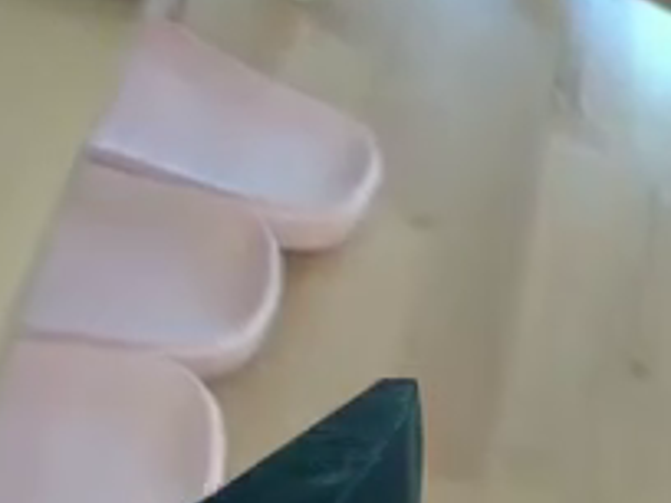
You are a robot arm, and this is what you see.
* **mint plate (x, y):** No mint plate in this image
